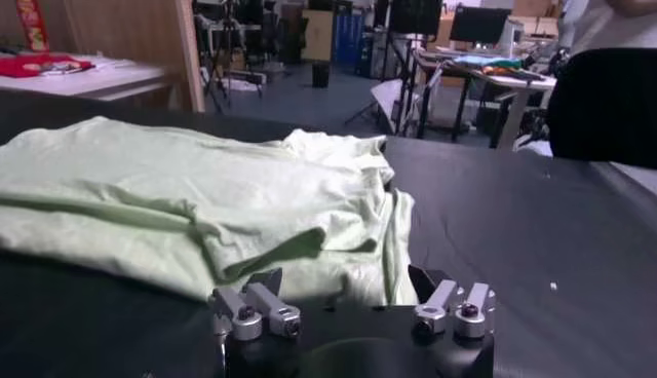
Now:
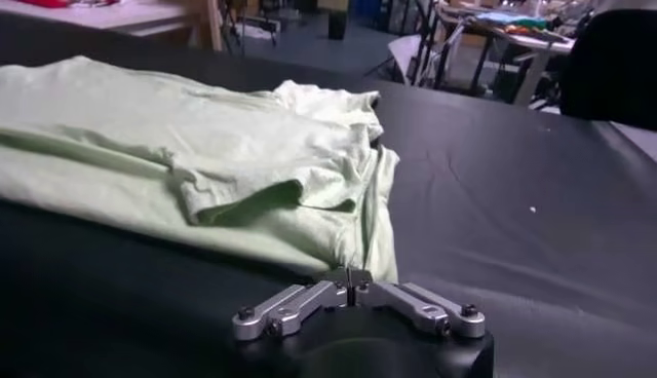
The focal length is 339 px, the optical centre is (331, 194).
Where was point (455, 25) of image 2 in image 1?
[434, 68]
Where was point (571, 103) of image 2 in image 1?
[560, 141]
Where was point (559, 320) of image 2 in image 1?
out of view
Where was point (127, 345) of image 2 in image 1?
out of view
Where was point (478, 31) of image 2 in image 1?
[457, 73]
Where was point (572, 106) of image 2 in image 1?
[561, 144]
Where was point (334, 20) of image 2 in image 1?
[317, 69]
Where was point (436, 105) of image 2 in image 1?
[424, 156]
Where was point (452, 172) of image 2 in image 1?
[450, 238]
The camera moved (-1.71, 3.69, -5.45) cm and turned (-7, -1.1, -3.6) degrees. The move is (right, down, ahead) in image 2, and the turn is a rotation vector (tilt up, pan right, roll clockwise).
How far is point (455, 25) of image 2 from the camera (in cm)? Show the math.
In image 1: (434, 68)
Lens distortion: small
Without the rotation = (434, 68) rotated by (7, 1.1, 3.6) degrees = (457, 25)
Shift in x = 457 - 455 = 2 px, too small to triangulate
Depth by eye ≈ 199.9 cm
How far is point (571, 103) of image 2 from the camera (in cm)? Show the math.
In image 1: (560, 141)
Lens distortion: small
Without the rotation = (560, 141) rotated by (7, 1.1, 3.6) degrees = (580, 112)
Shift in x = 580 - 571 = 9 px, too small to triangulate
Depth by eye ≈ 78.4 cm
